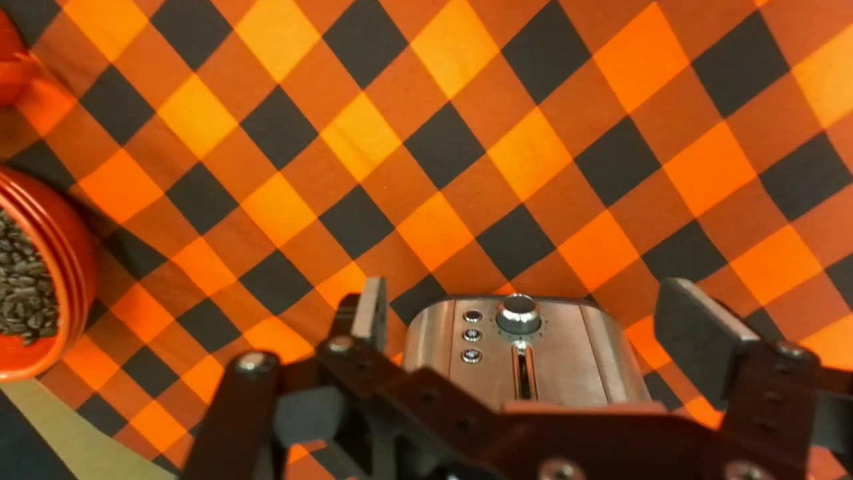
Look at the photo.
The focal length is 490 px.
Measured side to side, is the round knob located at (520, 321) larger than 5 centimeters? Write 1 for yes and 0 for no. 0
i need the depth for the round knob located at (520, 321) 10.7 inches
